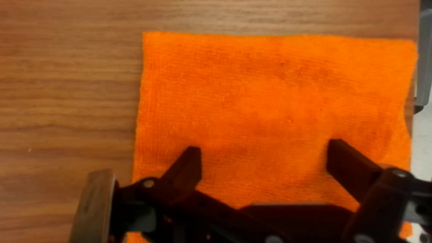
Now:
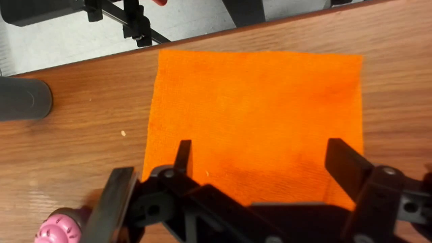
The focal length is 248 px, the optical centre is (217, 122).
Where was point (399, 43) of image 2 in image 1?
[140, 17]
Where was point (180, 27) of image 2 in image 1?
out of view
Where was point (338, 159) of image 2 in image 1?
on the gripper
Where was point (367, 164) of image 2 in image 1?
on the gripper
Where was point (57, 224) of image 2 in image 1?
out of view
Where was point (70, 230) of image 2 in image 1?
out of view
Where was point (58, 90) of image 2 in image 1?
out of view
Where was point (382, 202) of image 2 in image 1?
on the gripper
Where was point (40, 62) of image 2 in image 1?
out of view
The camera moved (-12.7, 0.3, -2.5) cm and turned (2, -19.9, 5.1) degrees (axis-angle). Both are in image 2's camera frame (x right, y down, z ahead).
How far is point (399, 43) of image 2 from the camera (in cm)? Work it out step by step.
Same point in image 1: (140, 17)
Lens distortion: small
Corrected for the turn = (140, 17) rotated by (-2, 19.9, -5.1) degrees = (221, 35)
Parallax in x = 221 − 399 = -178 px
Pixels from centre = 221 − 217 = 4 px
Depth = (focal length × move right − pixels from centre × move ahead) ÷ parallax = (248 × (-12.7) − 4 × (-2.5)) ÷ (-178) = (-3149.6 − (-10)) ÷ (-178) = -3139.6 ÷ (-178) = 17.6 cm
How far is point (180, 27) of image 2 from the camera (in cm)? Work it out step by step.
Same point in image 1: out of view, so can't triangulate
Depth by eye ≈ 98.2 cm
